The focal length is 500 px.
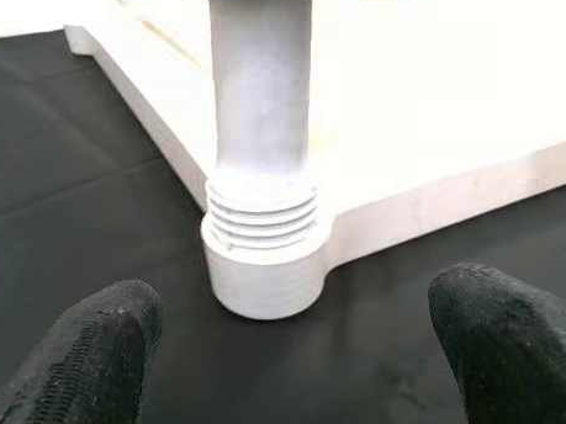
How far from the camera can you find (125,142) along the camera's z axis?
0.349 metres

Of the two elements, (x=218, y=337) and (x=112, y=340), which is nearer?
(x=112, y=340)

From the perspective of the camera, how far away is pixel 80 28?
461 millimetres

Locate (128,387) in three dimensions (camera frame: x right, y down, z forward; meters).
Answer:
(-0.024, 0.028, 0.077)

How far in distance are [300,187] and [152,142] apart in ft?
0.655

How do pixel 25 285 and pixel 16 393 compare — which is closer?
pixel 16 393

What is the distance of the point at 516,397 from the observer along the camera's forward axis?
0.071 metres

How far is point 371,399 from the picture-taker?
0.185 meters

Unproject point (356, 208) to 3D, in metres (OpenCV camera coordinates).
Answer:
(0.031, -0.001, 0.215)

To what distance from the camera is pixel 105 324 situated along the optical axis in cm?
7.7

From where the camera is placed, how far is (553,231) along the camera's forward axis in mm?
261

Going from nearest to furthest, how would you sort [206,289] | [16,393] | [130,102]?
[16,393] < [206,289] < [130,102]

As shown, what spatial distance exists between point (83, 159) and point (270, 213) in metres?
0.206

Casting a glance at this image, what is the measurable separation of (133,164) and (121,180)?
1.9 cm

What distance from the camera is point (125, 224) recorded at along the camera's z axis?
0.272 metres

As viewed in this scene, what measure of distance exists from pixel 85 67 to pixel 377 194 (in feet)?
1.182

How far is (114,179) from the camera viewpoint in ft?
1.020

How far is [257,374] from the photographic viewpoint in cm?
19.1

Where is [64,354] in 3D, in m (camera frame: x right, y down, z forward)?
(-0.031, 0.020, 0.069)

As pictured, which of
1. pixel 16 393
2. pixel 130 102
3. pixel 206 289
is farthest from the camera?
pixel 130 102

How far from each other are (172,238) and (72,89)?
0.237 m

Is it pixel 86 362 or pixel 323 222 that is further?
pixel 323 222

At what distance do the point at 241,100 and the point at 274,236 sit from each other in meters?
0.050
